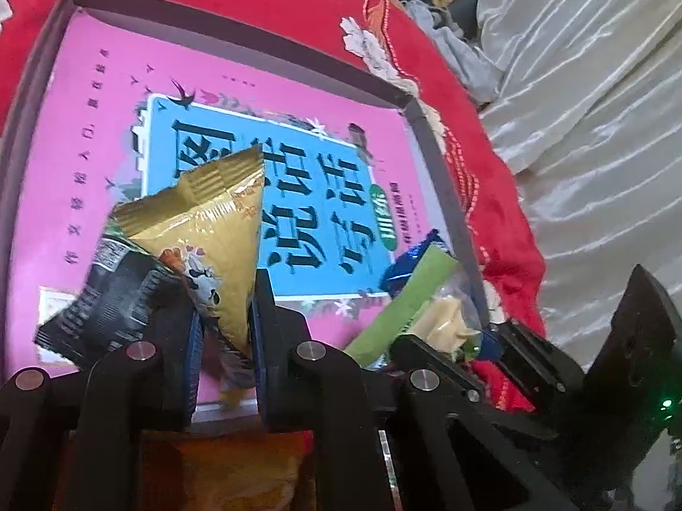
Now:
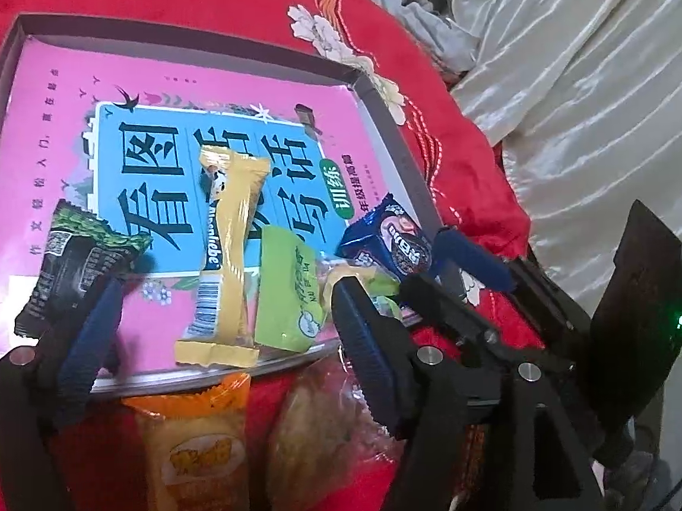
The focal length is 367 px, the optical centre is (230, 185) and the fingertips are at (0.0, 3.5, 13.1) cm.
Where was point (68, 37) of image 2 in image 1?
[122, 16]
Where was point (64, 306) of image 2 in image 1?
[106, 329]
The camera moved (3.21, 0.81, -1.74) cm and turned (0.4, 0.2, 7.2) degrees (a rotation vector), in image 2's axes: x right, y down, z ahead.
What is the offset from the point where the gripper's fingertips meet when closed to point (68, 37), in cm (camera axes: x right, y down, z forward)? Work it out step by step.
In image 1: (122, 16)
Lens distortion: too large to triangulate
Depth by eye ≈ 22.6 cm
Right of the camera ≈ -11.4 cm
Down from the camera ≈ -10.5 cm
From the fingertips = (right, down, depth) − fingertips = (-11.4, -10.5, 22.6) − (0.0, 3.5, 13.1) = (-11.4, -14.0, 9.5) cm
Between the fingers? no
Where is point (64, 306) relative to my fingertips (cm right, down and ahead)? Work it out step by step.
In image 1: (106, 329)
Lens distortion: too large to triangulate
Depth by eye ≈ 12.8 cm
Right of the camera ≈ -6.5 cm
Down from the camera ≈ 4.7 cm
From the fingertips = (right, down, depth) − fingertips = (-6.5, 4.7, 12.8) − (0.0, 3.5, 13.1) = (-6.5, 1.2, -0.3) cm
Between the fingers? no
